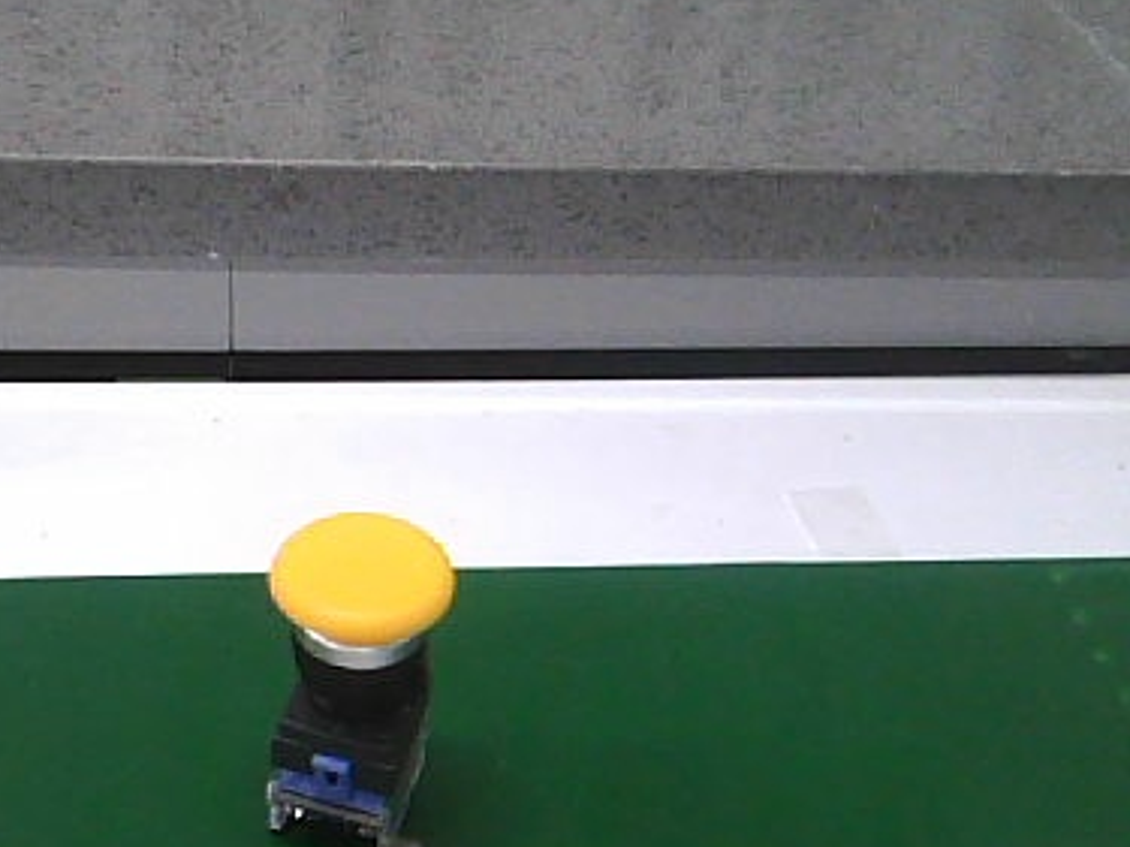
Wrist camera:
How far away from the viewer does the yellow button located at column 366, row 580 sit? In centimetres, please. 31 cm.
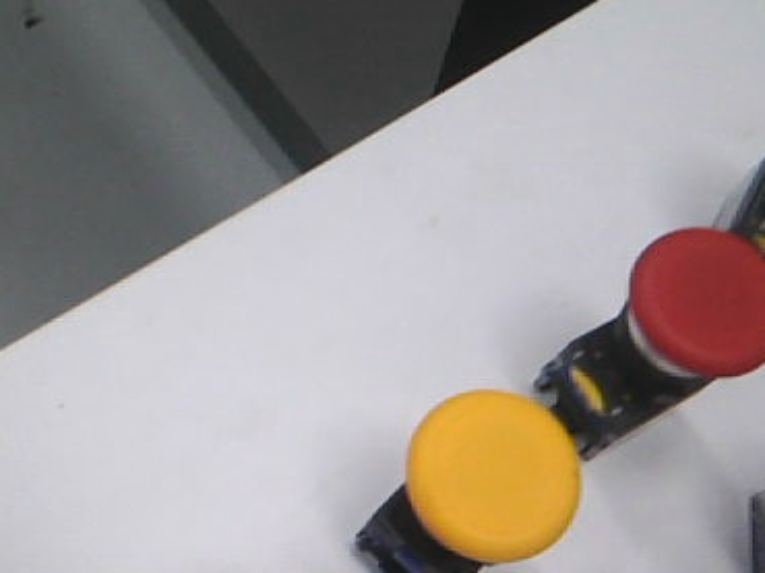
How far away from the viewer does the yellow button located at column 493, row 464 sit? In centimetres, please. 21 cm.
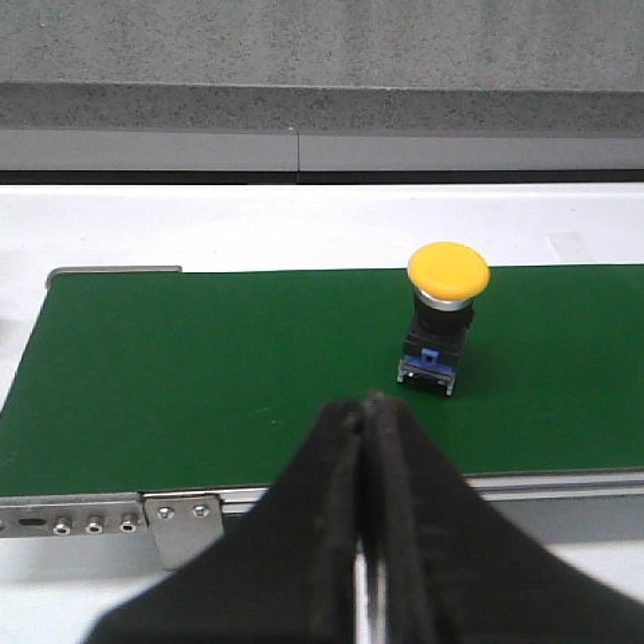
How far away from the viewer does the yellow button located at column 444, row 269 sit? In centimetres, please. 31 cm.
